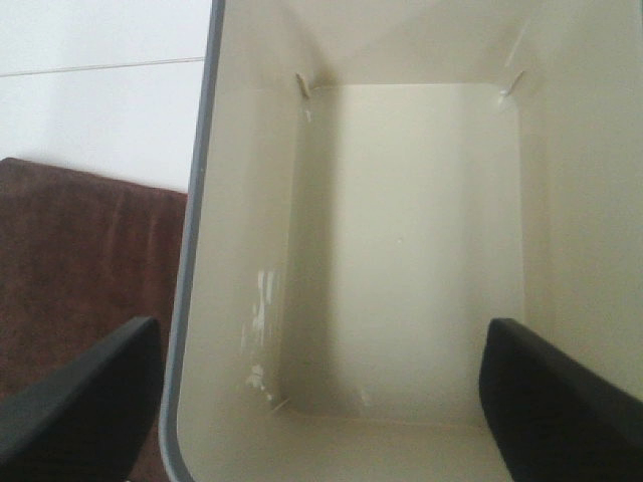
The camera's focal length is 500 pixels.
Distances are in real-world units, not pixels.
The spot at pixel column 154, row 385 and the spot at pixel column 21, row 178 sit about 417 mm from each other.
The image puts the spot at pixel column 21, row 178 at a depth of 454 mm.
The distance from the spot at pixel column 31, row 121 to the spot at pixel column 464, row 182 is 399 mm.
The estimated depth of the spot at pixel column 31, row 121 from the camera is 477 mm.
